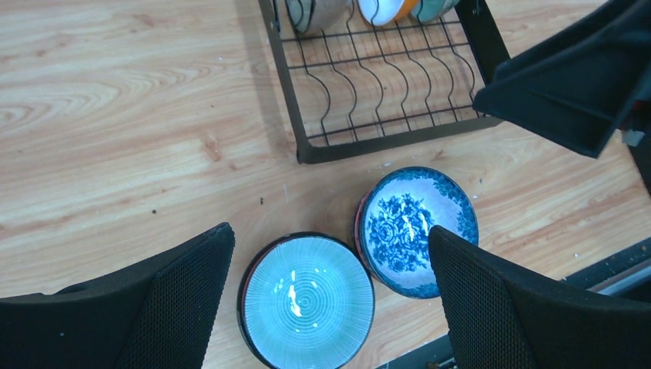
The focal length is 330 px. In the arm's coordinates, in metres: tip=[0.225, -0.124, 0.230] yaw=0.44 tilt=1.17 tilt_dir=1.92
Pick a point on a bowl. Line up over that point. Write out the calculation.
Bowl: at (305, 296)
Where the gripper would land: (295, 255)
Gap right in the picture ≈ 0.013 m
Gap up in the picture ≈ -0.035 m
Picture right, in the arm's axes = (cos(yaw), sin(yaw)) = (cos(0.44), sin(0.44)) = (0.905, 0.426)
Picture up, in the arm's axes = (-sin(yaw), cos(yaw)) = (-0.426, 0.905)
Move = gap right × picture right + gap up × picture up = 0.013 × (0.905, 0.426) + (-0.035) × (-0.426, 0.905) = (0.027, -0.026) m
New position = tip + move = (0.225, -0.124) + (0.027, -0.026) = (0.252, -0.150) m
Length of the move = √(0.027² + (-0.026)²) = 0.037 m
Lined up already (within 0.02 m)? 0.037 ≥ 0.02, so no
